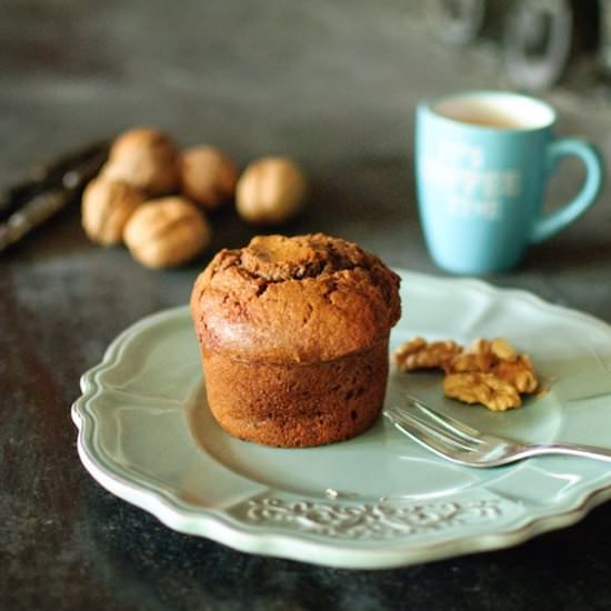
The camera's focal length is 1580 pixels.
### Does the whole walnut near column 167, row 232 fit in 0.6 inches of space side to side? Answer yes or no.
No

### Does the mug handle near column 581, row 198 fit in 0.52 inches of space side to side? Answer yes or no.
No

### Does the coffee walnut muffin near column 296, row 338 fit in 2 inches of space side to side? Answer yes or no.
No

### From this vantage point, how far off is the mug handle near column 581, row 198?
79.1 centimetres

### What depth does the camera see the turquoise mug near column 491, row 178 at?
75.8 centimetres

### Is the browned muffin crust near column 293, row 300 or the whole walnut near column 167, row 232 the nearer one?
The browned muffin crust

